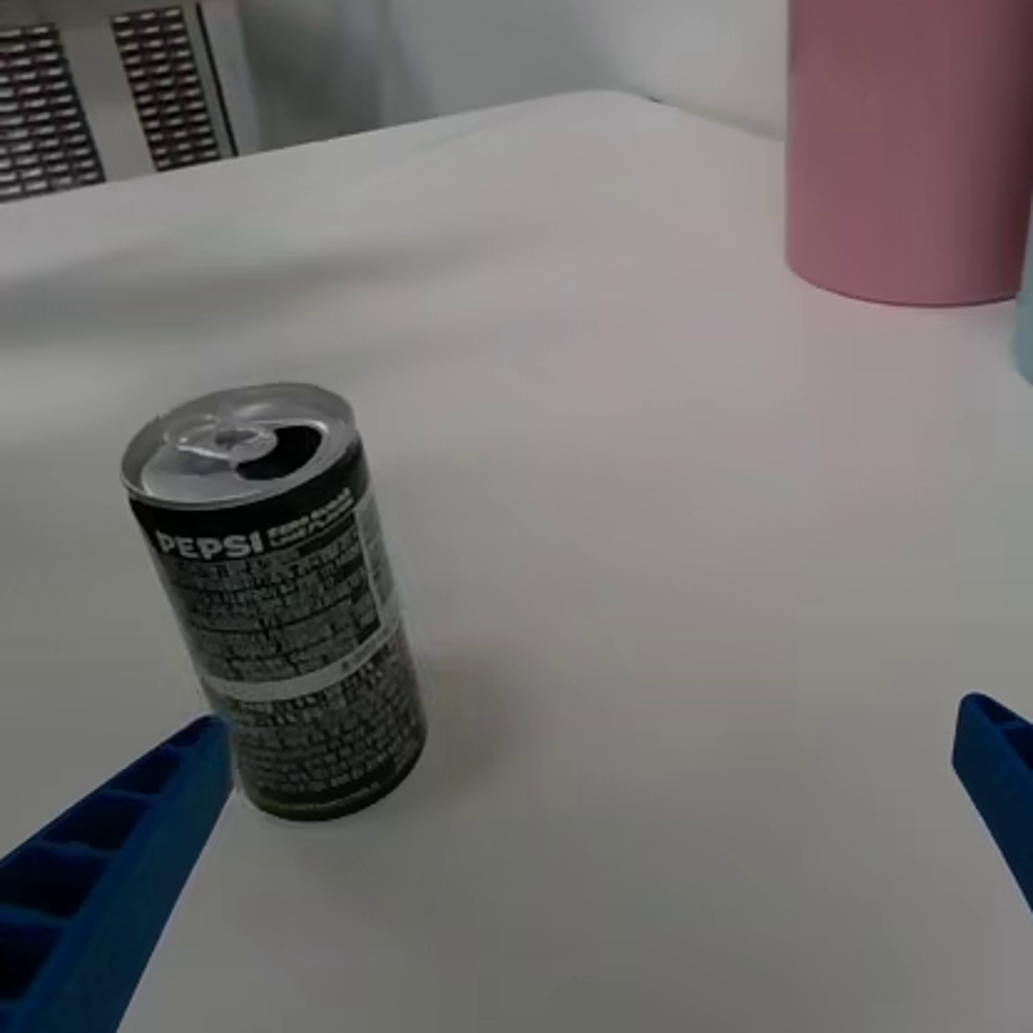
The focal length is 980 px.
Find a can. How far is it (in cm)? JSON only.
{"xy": [275, 598], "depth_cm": 21.4}
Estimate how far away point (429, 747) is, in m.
0.277
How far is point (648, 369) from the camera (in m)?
0.469
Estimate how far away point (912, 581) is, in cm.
32.4
